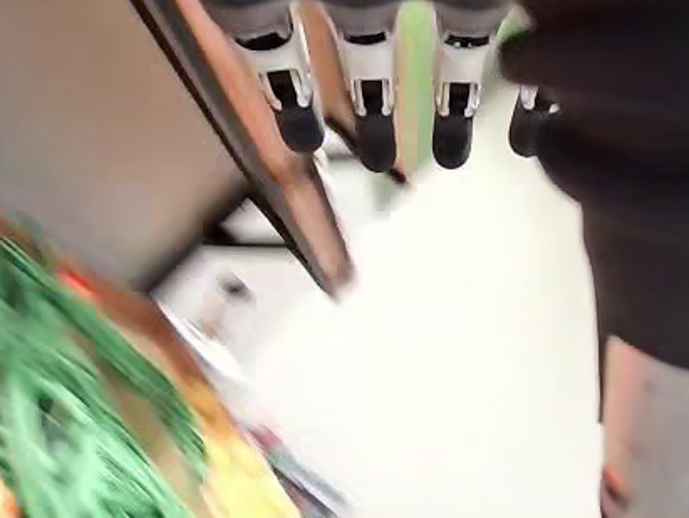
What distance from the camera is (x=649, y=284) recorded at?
0.059 metres

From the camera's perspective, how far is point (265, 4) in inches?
3.53

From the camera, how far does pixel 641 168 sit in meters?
0.054

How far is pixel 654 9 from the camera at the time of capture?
1.81 inches

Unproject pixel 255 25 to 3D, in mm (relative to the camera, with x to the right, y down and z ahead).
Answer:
(-16, -45, 104)

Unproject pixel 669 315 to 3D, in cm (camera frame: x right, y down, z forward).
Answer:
(4.1, 0.7, 5.9)

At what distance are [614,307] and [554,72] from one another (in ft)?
0.106

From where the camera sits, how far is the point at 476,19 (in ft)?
0.339

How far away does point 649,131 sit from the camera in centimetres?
5.2

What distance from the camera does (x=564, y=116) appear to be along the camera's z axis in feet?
0.204

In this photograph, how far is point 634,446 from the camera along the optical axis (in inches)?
2.80

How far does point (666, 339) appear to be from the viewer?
0.198 feet

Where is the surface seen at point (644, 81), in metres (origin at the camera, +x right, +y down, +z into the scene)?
(0.031, -0.018, 0.048)
